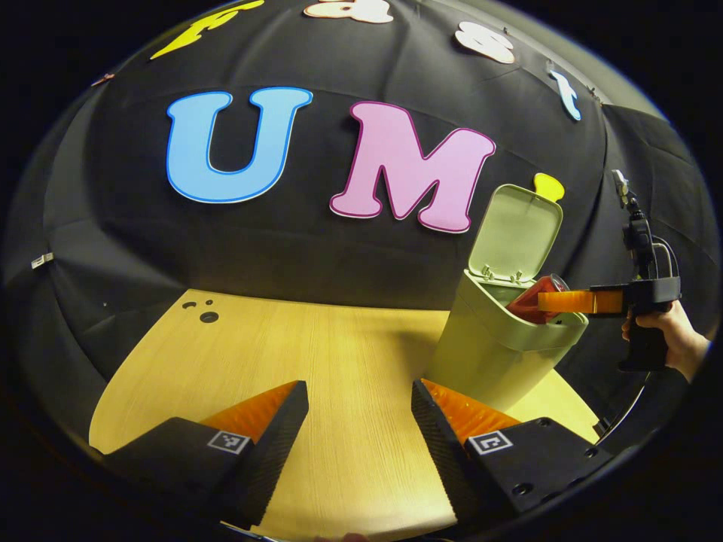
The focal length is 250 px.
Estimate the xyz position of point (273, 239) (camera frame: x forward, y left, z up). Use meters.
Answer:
(0.563, 0.218, 0.091)

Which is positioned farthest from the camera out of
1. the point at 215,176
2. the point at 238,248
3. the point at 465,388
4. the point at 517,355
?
the point at 238,248

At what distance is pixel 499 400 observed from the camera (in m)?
0.326

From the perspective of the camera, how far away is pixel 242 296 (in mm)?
682

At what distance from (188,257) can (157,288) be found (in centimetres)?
19.4

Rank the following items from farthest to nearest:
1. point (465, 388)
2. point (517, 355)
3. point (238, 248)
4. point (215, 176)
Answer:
point (238, 248) > point (215, 176) > point (465, 388) > point (517, 355)

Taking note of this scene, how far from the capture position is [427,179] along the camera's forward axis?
1.697 ft

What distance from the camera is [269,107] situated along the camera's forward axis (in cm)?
36.6

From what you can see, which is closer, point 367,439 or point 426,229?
point 367,439

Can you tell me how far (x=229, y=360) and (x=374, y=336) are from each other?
37.3 centimetres

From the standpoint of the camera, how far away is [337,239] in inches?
22.97

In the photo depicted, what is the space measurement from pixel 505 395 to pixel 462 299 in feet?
0.729

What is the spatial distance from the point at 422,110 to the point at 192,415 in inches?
33.66

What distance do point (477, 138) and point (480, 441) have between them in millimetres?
651

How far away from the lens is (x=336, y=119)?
41.8 centimetres

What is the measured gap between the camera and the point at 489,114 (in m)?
0.431

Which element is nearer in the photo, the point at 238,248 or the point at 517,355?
the point at 517,355

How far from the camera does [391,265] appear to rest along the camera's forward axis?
638 mm

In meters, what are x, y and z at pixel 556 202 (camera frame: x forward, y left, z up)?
(0.559, -0.625, 0.257)

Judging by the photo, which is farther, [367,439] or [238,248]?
[238,248]

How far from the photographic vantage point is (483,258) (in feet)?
1.388

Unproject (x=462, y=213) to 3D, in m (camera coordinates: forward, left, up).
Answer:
(0.567, -0.257, 0.169)

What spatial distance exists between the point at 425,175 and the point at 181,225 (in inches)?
24.78
